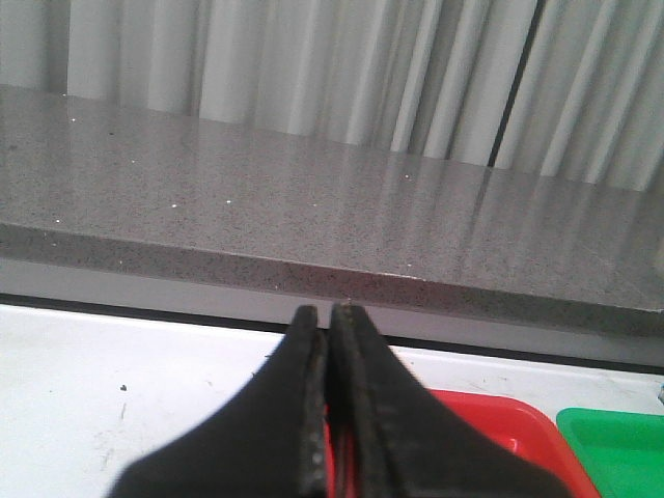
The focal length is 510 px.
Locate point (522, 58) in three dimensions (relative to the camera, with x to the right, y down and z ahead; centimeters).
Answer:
(43.7, -38.6, 118.2)

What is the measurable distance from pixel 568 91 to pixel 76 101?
43.22 inches

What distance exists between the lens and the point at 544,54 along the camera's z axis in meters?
1.15

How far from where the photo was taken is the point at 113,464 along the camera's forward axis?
40.2cm

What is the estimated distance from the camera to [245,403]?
0.253ft

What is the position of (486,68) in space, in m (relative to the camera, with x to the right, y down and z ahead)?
(0.348, -0.357, 1.163)

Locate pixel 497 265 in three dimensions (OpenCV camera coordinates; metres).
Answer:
(0.215, 0.051, 0.665)

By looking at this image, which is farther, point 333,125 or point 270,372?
point 333,125

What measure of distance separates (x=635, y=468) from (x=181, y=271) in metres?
0.50

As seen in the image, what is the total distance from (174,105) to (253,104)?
0.18m

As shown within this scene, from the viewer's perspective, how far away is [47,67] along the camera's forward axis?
3.679 ft

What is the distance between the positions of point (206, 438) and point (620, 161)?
144.0 cm

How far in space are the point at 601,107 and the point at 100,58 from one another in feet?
3.75

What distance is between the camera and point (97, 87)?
3.664ft

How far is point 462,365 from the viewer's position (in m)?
0.61

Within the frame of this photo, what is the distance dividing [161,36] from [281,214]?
0.62 metres

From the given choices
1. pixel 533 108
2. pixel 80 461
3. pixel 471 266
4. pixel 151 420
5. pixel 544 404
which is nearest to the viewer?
pixel 80 461

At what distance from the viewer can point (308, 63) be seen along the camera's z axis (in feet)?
3.67

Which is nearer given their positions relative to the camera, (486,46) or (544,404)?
(544,404)

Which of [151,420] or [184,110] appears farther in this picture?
[184,110]

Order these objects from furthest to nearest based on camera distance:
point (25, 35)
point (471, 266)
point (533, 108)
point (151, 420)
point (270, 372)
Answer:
point (533, 108) > point (25, 35) > point (471, 266) > point (151, 420) > point (270, 372)

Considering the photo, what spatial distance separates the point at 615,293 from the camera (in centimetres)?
65.0

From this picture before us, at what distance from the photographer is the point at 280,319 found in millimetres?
600
